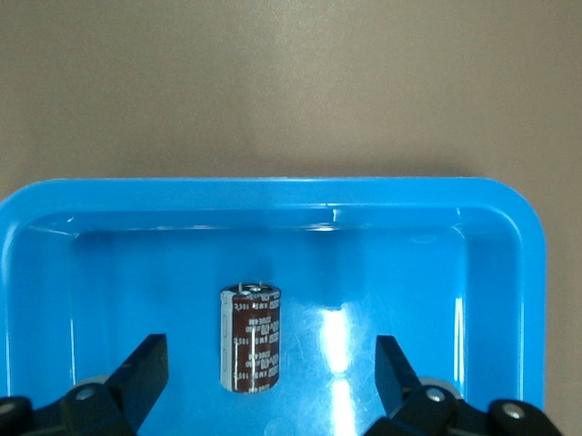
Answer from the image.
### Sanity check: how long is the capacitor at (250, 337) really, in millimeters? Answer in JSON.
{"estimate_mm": 51}

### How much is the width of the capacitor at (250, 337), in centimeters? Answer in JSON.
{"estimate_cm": 3}

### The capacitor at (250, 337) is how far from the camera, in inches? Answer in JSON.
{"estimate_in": 6}

